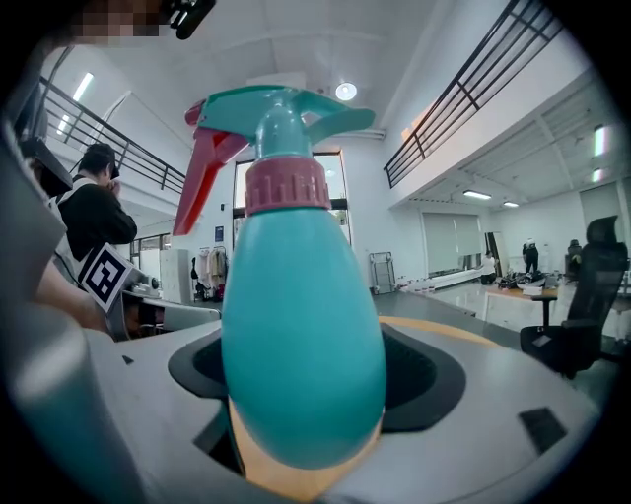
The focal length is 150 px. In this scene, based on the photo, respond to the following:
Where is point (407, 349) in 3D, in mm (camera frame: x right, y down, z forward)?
(106, 109, 128)

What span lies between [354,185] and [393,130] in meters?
1.948

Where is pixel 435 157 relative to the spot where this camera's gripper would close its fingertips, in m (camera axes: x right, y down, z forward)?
(2.133, -1.642, 1.756)

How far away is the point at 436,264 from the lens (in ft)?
12.871

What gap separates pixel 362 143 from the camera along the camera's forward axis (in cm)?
387.4

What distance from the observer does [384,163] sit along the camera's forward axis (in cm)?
383.2

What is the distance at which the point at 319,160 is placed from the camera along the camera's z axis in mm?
4179

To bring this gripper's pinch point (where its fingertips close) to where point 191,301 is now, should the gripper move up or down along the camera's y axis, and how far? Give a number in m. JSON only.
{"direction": "down", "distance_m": 1.418}

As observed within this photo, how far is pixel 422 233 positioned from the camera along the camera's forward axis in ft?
12.346

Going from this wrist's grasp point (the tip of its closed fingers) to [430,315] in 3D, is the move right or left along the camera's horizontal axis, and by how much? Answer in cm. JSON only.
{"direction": "right", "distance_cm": 200.5}

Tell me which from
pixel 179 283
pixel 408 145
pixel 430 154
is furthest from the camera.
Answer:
pixel 179 283

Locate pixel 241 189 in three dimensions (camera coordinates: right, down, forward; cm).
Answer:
(-214.0, -187.0, 412.5)

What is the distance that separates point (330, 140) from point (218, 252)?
4562 millimetres

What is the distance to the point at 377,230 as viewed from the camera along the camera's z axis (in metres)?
3.801

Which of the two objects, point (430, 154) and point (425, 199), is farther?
point (425, 199)

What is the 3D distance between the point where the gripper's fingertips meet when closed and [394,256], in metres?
4.301

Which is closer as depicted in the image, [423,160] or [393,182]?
[423,160]

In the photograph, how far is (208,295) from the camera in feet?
11.164

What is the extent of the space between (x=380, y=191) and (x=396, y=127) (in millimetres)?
1834

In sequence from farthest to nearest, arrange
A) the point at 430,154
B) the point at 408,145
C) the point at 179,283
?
1. the point at 179,283
2. the point at 408,145
3. the point at 430,154

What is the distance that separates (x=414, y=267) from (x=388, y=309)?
2012 millimetres

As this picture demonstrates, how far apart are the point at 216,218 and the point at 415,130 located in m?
5.392

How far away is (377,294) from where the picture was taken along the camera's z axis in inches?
139.44

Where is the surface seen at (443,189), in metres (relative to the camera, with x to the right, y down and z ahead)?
(3.275, -1.518, 2.824)

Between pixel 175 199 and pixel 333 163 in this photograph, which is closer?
pixel 175 199

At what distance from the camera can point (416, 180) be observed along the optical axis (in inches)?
98.29

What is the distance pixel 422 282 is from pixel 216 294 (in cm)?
560.2
